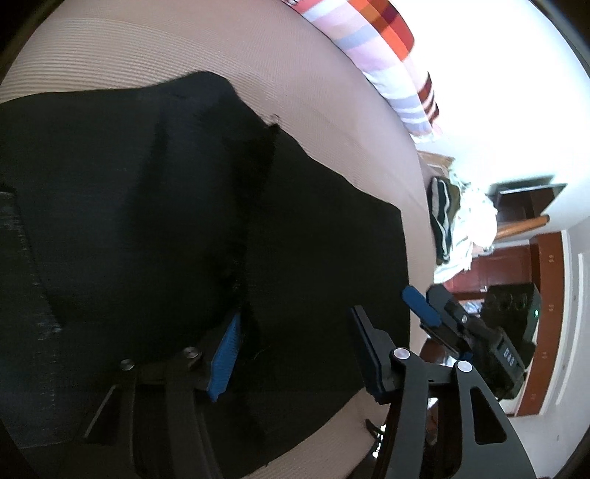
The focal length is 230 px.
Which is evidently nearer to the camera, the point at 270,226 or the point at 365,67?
the point at 270,226

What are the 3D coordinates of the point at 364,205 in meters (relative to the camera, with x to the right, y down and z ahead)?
(0.083, -0.054, 0.260)

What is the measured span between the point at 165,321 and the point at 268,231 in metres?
0.089

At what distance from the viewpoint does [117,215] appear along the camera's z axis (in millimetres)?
86

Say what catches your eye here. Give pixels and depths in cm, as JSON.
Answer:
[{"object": "pants", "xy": [147, 202], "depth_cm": 9.8}]

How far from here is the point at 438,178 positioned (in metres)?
0.750

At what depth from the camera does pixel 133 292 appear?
0.091 metres

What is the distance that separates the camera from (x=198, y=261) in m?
0.119

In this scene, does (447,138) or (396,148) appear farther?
(447,138)

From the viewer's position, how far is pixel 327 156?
228 millimetres

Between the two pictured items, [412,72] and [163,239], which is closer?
[163,239]

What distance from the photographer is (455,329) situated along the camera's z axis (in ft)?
0.464

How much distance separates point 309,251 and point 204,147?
11.3cm

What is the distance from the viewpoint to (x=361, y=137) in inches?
11.75

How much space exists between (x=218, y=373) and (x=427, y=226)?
2.107 ft

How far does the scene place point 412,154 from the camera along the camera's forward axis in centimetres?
54.1

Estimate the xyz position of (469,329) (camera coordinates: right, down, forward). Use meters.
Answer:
(0.137, 0.062, 0.131)

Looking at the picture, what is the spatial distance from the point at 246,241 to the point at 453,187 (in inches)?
38.30
